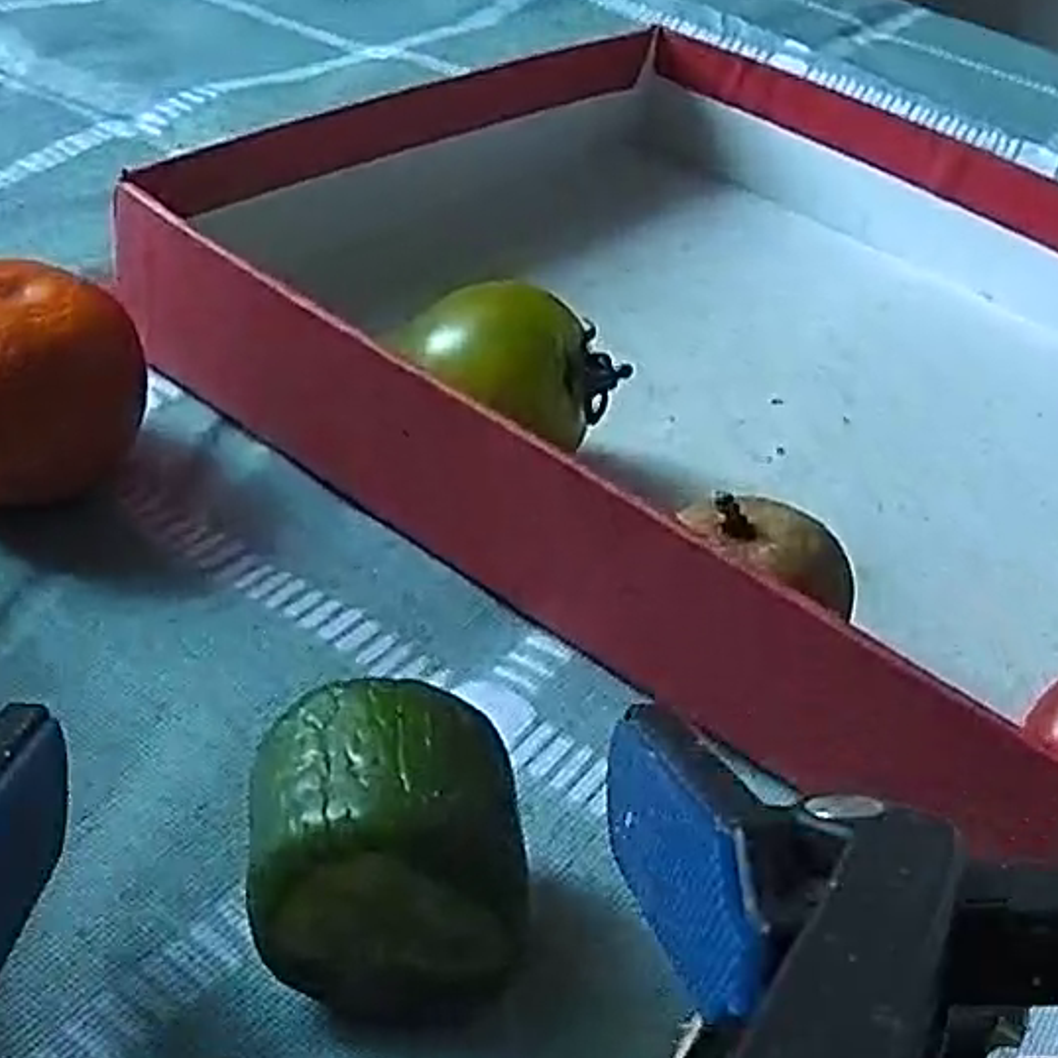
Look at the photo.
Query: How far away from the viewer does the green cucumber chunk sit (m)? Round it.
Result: 0.15m
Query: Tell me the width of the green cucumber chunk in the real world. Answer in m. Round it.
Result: 0.03m
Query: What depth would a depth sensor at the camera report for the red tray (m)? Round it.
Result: 0.23m
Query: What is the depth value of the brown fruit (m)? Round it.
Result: 0.20m
